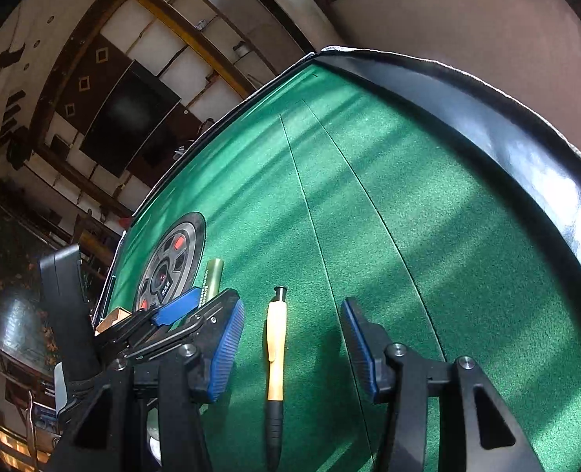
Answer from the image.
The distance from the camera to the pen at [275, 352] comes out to 140 mm.
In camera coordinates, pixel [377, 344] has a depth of 80 mm.
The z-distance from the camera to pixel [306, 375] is 129 mm.
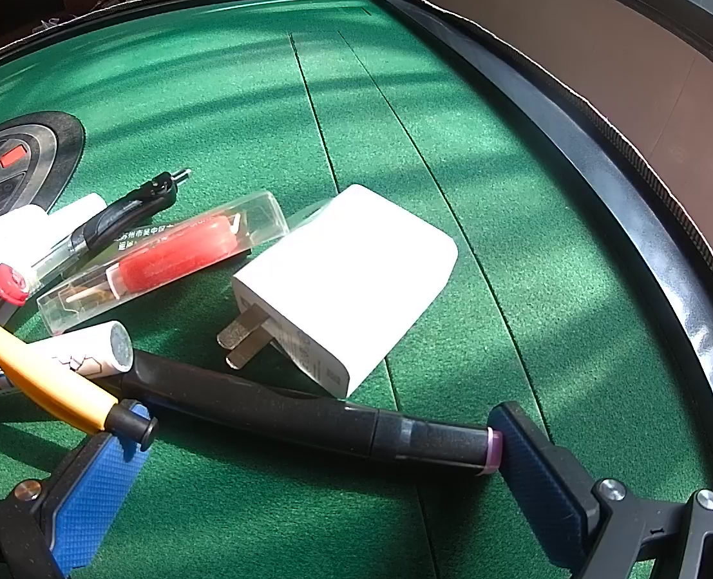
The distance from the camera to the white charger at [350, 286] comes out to 109 mm.
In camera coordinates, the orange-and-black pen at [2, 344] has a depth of 72 mm.
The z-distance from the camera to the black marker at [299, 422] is 101 mm.
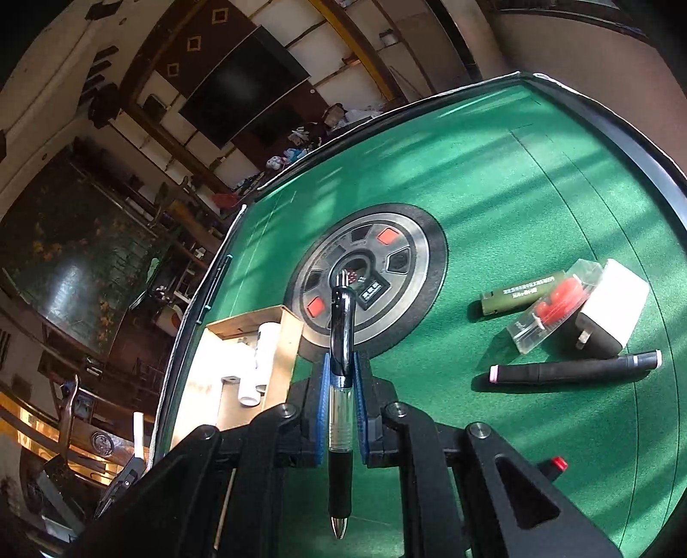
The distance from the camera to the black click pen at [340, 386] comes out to 114 mm.
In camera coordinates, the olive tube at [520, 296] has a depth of 174 mm.
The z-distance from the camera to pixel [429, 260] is 264 mm.
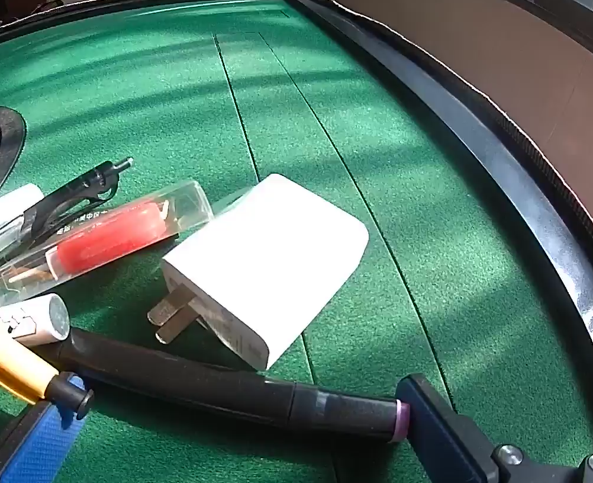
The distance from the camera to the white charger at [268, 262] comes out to 110 mm.
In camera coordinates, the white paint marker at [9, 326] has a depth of 87 mm.
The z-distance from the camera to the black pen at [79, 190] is 131 mm.
